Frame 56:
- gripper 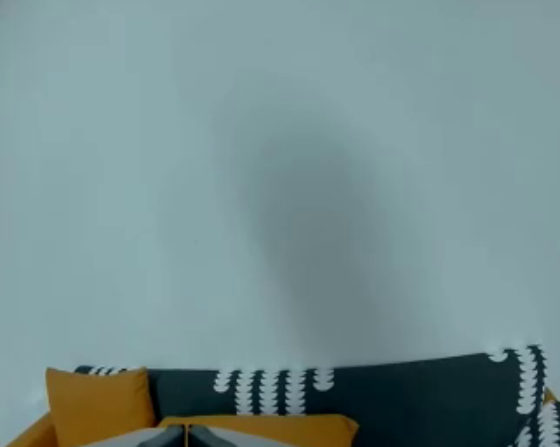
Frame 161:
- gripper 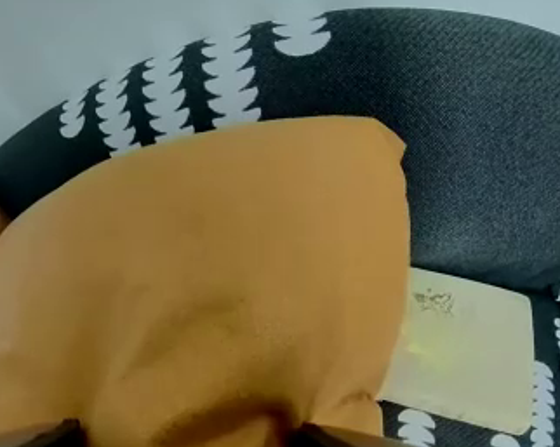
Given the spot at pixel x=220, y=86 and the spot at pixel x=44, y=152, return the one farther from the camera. the spot at pixel x=44, y=152
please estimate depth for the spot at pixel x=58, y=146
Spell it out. twenty-seven centimetres
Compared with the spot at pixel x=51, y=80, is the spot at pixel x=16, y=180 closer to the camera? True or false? false
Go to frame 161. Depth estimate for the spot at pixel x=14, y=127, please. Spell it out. twenty-nine centimetres
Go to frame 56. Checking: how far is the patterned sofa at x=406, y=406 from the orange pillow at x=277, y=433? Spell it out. twenty-eight centimetres
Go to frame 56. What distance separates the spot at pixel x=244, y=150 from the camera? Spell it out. fifty-six centimetres
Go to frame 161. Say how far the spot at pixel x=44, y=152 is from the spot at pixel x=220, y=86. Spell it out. twenty-six centimetres
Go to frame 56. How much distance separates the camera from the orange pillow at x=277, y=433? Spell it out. forty-five centimetres
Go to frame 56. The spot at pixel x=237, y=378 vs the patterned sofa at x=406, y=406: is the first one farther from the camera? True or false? true
